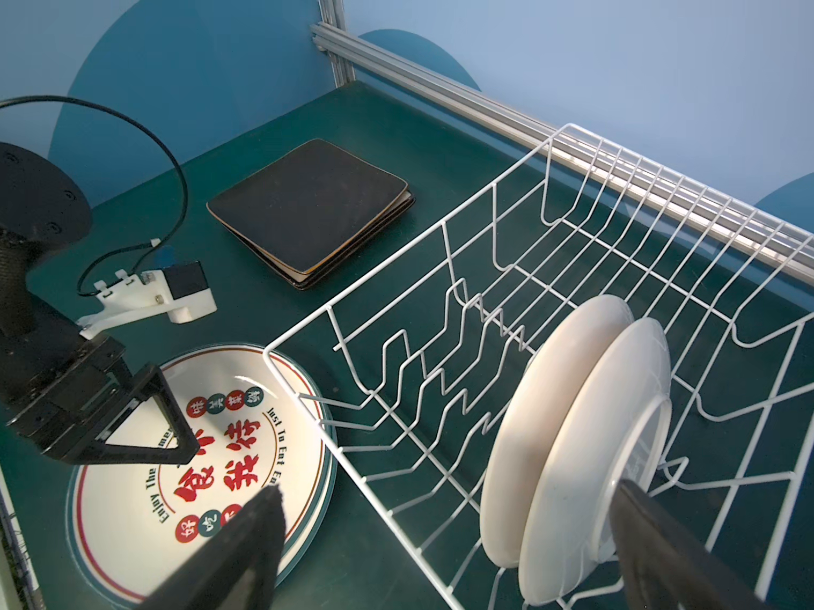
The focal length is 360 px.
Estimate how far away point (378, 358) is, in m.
0.405
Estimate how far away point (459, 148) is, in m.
0.636
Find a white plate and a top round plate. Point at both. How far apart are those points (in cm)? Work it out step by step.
White plate: pixel (560, 367), depth ≈ 20.8 cm
Top round plate: pixel (145, 513), depth ≈ 31.6 cm
Gap across the image ≈ 35.7 cm
Depth gap = 31.6 - 20.8 = 10.8 cm
Distance = √(gap across the image² + depth gap²) = √(35.7² + 10.8²) = 37.3 cm
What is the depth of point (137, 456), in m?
0.250
